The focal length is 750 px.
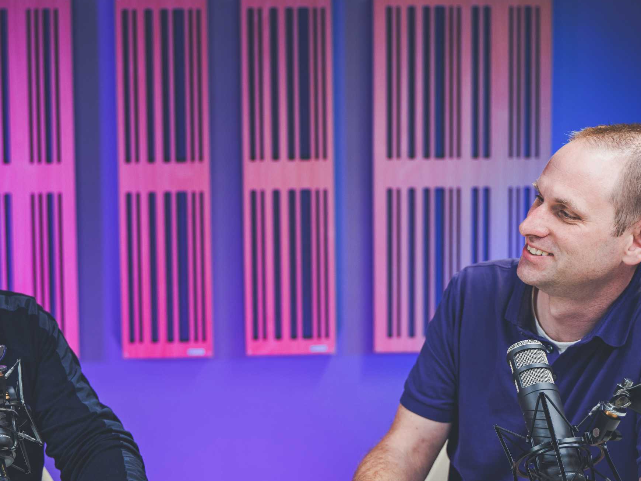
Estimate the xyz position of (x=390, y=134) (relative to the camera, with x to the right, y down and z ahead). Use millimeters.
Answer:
(283, -438, 3179)

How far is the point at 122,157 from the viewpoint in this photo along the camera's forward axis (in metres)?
3.00

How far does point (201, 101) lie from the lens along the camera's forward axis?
10.0 feet

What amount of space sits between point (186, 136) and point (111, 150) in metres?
0.33

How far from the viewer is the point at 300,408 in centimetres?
320

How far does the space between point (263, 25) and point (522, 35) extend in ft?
3.49

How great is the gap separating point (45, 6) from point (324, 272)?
1.56 m

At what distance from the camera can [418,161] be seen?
3.19 m

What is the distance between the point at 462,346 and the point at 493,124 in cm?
172

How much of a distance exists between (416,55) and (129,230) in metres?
1.38

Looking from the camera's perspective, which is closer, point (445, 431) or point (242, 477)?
point (445, 431)

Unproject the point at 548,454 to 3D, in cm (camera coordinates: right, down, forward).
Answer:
(32, 30, 109)

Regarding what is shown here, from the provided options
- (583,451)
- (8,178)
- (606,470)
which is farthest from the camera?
(8,178)

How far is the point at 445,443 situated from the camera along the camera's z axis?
1.81 metres

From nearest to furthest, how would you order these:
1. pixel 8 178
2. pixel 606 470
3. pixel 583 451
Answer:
1. pixel 583 451
2. pixel 606 470
3. pixel 8 178

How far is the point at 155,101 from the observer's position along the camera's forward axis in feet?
9.89

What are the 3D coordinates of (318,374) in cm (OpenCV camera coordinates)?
(-1, 57, 321)

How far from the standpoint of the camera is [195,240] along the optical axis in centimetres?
308

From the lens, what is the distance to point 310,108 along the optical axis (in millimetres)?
3108

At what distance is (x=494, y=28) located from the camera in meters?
3.20

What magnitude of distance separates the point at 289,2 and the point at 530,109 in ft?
3.56

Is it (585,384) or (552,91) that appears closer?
(585,384)

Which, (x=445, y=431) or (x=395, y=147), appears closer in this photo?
(x=445, y=431)
